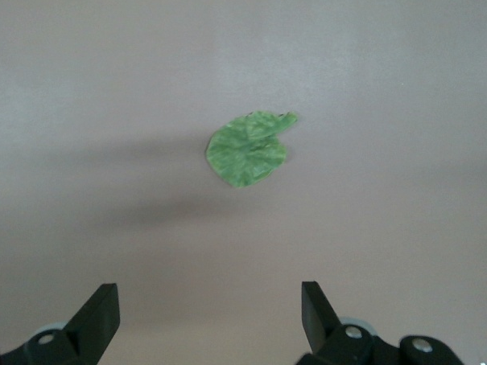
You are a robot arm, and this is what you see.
1. How far does the TCP still need to travel forward to reach the level of the leaf at pixel <244, 151>? [cm]
32.3 cm
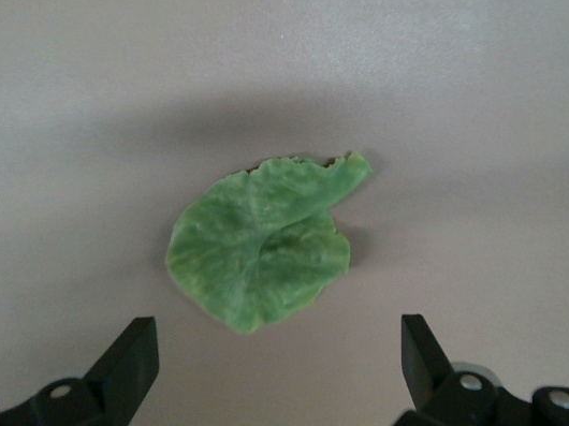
2. How far does the TCP still need to travel forward to reach the level of the leaf at pixel <256, 248>? [cm]
11.0 cm
